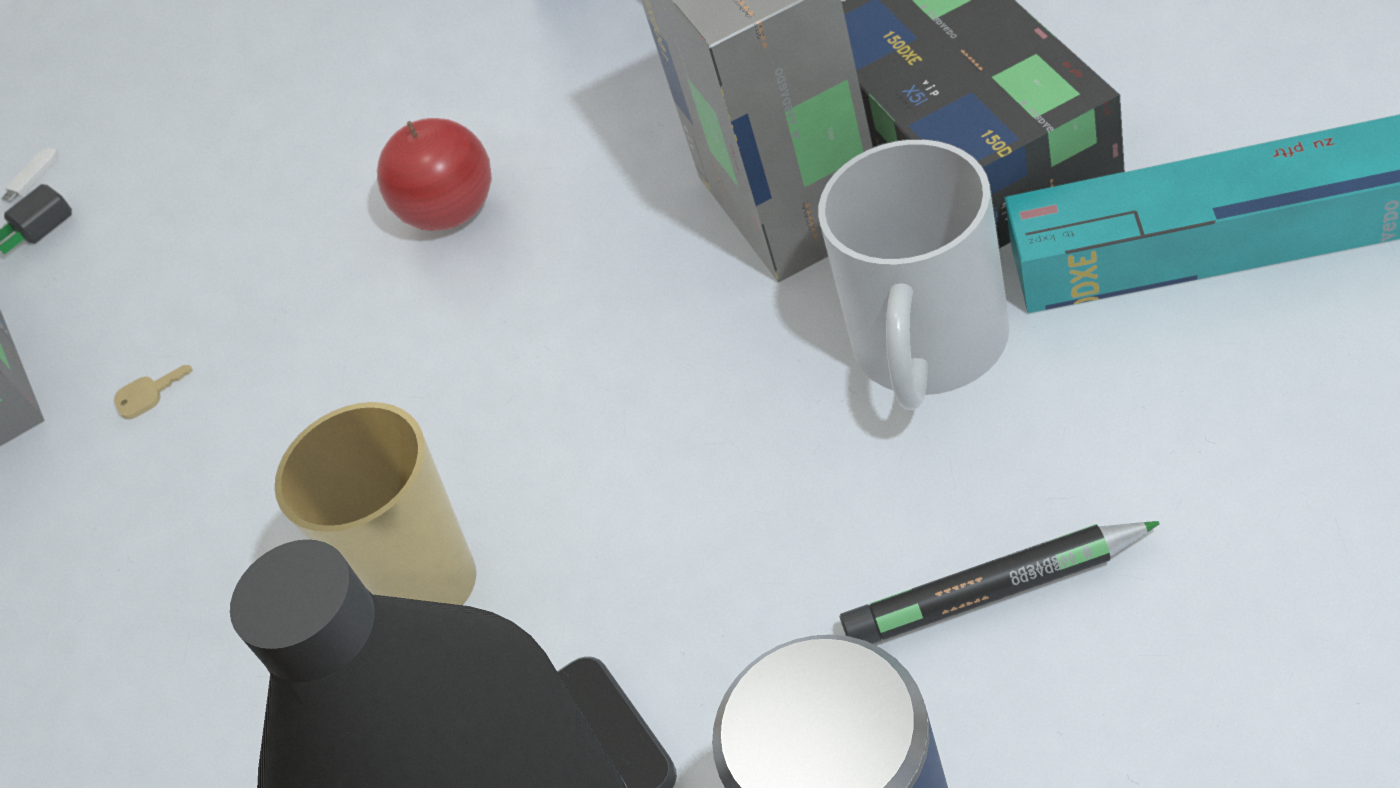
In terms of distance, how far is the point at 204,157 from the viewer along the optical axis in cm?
102.8

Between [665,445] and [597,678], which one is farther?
[665,445]

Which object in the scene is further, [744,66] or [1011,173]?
[1011,173]

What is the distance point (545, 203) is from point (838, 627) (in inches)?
12.81

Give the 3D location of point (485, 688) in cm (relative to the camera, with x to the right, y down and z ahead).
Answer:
(-5.5, 7.5, 43.5)

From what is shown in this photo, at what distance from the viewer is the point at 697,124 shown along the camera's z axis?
0.84m

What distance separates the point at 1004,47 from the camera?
834 millimetres

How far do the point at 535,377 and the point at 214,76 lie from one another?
0.37 metres

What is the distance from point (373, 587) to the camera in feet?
2.43

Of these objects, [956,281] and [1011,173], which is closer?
[956,281]

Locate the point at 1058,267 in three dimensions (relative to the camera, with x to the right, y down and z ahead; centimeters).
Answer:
(16.5, -5.8, 77.9)

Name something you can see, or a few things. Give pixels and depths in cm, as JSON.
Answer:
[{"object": "marker", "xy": [990, 581], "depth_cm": 70.0}, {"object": "cup", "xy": [363, 479], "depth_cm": 76.3}]

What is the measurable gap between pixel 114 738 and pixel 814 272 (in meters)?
0.40

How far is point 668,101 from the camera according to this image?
3.147 feet

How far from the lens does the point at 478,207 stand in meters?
0.92

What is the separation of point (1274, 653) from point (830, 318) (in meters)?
0.27

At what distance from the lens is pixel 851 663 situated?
58.3 centimetres

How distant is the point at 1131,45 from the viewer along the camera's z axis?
89.9 centimetres
